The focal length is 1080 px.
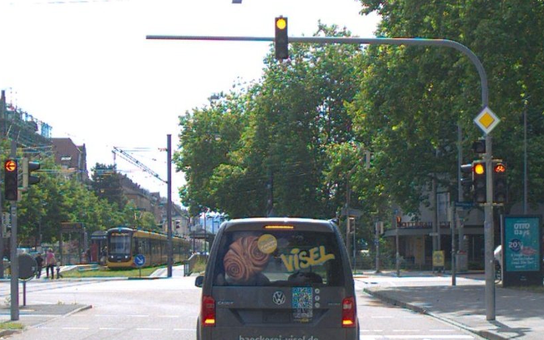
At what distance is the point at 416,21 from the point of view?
140ft

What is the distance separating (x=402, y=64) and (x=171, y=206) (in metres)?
23.0

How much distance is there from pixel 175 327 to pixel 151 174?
43.5m

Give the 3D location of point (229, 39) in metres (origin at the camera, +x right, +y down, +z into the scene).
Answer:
(-0.86, -2.54, 22.48)

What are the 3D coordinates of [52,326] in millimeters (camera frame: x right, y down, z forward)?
(-4170, 2837, 20532)

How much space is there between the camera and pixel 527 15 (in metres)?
34.1

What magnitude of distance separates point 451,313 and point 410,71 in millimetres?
19246

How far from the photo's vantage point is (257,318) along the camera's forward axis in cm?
1060

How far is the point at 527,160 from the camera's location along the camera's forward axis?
228 ft

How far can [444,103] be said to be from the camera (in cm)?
4124

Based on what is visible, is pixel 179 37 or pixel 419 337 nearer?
pixel 419 337

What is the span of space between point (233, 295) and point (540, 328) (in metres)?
9.61

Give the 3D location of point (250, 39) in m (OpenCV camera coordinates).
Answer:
(-0.44, -2.54, 22.50)

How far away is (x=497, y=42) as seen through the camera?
112 feet

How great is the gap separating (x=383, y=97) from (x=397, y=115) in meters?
0.98

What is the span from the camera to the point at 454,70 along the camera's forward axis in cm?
3889

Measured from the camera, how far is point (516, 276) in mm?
36530

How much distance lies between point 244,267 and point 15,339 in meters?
7.95

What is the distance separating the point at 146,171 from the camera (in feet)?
210
